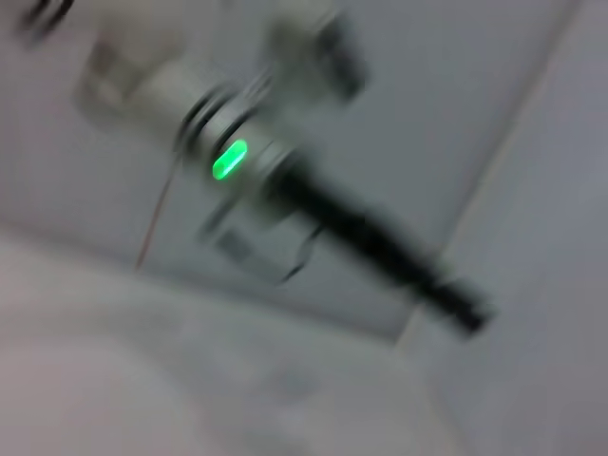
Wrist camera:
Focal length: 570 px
(1) Which one is closer up, the surface at (84, 426) or the surface at (562, 94)?
Solution: The surface at (84, 426).
(2) Quick check: how far is the surface at (74, 272) from the surface at (235, 24)?
Solution: 32.2 centimetres.
(3) Tell me how far into the scene the surface at (482, 124) sits, measured from the camera.
Solution: 68.4 centimetres.
